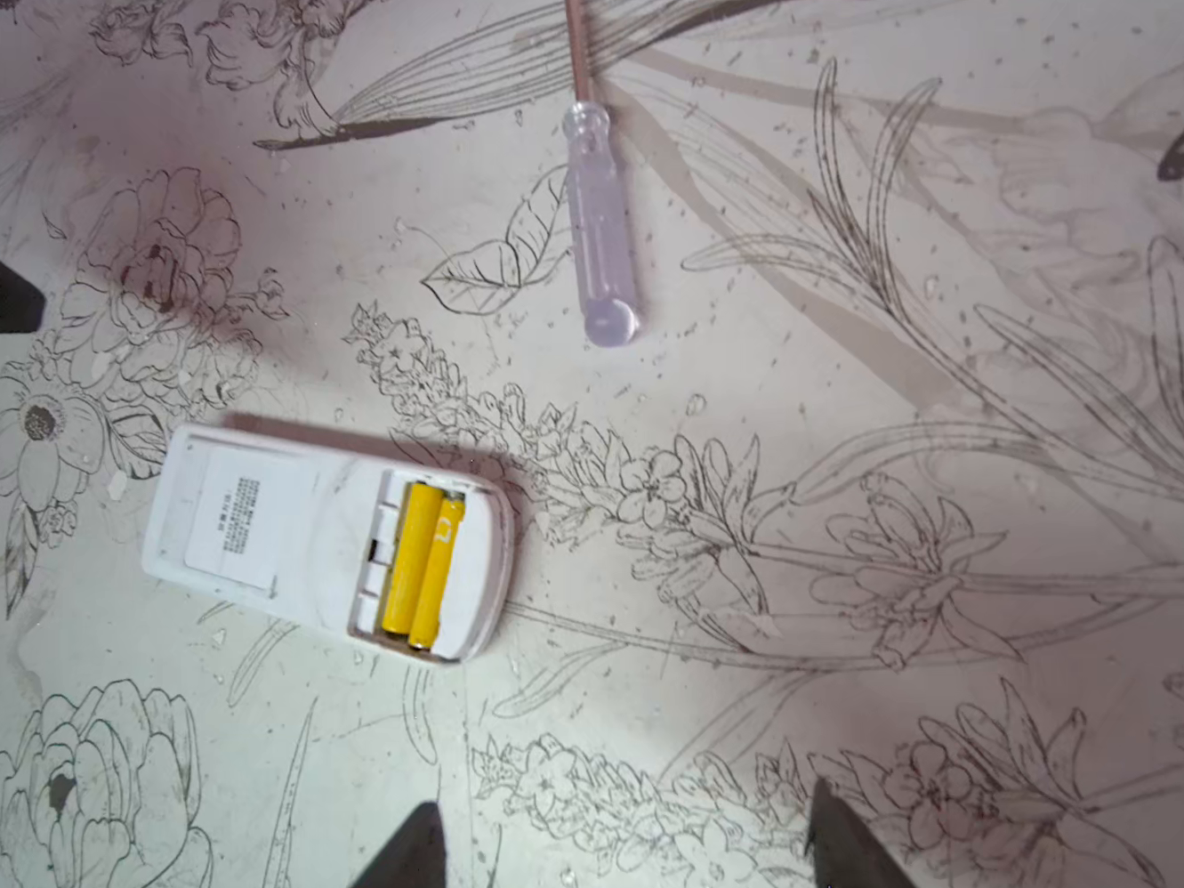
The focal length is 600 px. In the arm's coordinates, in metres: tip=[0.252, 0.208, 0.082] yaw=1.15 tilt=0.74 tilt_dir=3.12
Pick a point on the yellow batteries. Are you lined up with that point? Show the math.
Yellow batteries: at (413, 567)
Where the gripper would land if lowered straight down: (710, 749)
Offset right in the picture ~ -0.087 m
Offset up in the picture ~ 0.047 m
Picture right, in the arm's axes = (cos(yaw), sin(yaw)) = (cos(1.15), sin(1.15)) = (0.408, 0.913)
Picture up, in the arm's axes = (-sin(yaw), cos(yaw)) = (-0.913, 0.408)
Move = offset right * picture right + offset up * picture up = -0.087 * (0.408, 0.913) + 0.047 * (-0.913, 0.408) = (-0.078, -0.060) m
New position = tip + move = (0.252, 0.208) + (-0.078, -0.060) = (0.174, 0.148) m
Length of the move = sqrt((-0.078)**2 + (-0.060)**2) = 0.098 m
Lined up (within 0.02 m)? 0.098 >= 0.02, so no
